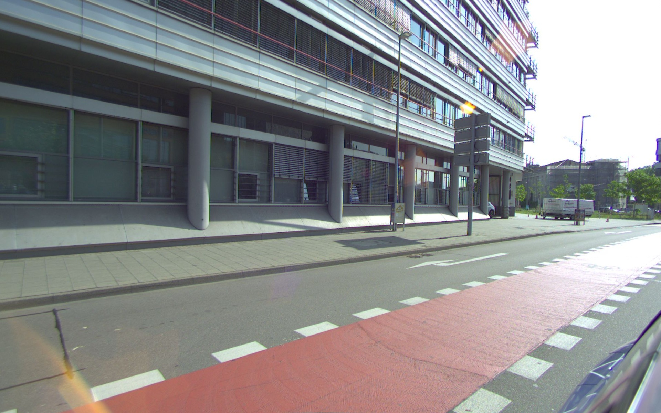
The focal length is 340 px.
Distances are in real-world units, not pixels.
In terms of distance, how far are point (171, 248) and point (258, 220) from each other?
3293mm

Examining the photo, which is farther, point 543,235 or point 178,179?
point 543,235

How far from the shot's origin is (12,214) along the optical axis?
24.0 ft

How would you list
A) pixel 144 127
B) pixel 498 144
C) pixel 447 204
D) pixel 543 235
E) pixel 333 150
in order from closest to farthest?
pixel 144 127 < pixel 333 150 < pixel 543 235 < pixel 447 204 < pixel 498 144

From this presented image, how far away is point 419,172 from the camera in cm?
2097

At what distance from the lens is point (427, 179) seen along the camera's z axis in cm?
2161

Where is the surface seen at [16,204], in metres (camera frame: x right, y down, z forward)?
(-6.77, 0.05, 7.47)

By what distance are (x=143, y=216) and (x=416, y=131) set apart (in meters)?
13.3

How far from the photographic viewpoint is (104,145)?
9045 mm

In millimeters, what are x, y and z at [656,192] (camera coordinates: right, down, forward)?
(41671, -1186, 43185)

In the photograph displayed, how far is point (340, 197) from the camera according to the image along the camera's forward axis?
1415 centimetres

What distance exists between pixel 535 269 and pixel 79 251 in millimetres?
10551

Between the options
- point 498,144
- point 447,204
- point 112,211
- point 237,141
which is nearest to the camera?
point 112,211

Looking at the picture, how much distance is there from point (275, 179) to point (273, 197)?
0.73 m

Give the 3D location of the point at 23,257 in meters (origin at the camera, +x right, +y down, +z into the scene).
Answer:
(-6.20, 1.08, 7.01)

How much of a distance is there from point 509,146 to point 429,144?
1512cm

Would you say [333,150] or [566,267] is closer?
[566,267]

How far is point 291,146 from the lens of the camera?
13.1 meters

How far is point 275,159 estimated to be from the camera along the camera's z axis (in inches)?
494

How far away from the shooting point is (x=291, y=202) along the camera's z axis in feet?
42.8

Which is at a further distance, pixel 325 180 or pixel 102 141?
pixel 325 180

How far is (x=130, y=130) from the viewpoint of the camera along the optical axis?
9475 millimetres

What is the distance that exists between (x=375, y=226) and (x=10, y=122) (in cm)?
1268
